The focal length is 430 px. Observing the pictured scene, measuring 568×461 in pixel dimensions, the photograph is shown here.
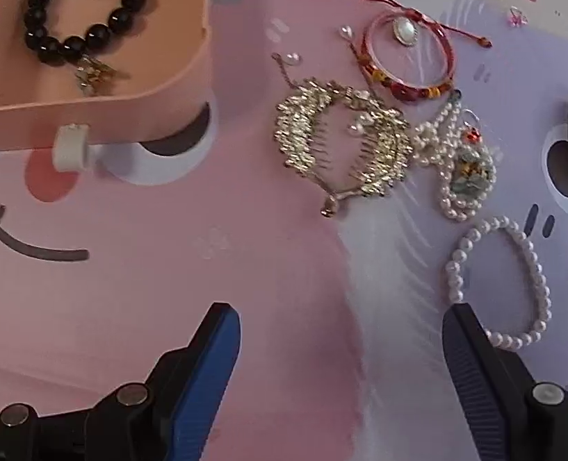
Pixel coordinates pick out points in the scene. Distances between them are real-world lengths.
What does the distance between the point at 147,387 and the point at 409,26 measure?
9.32 inches

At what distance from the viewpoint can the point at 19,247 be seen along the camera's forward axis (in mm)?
193

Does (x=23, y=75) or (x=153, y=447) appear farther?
(x=23, y=75)

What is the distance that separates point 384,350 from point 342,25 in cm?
18.3

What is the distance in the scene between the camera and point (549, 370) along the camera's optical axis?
0.213 metres

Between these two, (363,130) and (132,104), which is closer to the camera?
(132,104)

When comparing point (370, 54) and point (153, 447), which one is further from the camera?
point (370, 54)

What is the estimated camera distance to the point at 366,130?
0.221 m

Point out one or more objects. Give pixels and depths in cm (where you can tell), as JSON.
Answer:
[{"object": "pearl bracelet", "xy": [500, 282]}, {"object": "gold necklace", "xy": [341, 140]}, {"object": "peach tray", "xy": [7, 119], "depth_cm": 16.3}, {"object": "round table", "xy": [146, 314], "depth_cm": 19.7}, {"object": "red cord bracelet", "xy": [410, 57]}]

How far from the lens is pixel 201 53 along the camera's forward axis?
0.167 meters

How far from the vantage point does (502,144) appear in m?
0.231

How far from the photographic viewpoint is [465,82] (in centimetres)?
23.5

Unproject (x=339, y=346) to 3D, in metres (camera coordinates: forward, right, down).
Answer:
(0.204, 0.026, 0.057)

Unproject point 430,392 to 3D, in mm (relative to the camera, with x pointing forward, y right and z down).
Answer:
(205, 75, 88)

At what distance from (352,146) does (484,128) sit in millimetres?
87

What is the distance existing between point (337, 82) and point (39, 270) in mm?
189

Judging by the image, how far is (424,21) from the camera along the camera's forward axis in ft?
0.769

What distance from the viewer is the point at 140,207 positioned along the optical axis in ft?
0.669
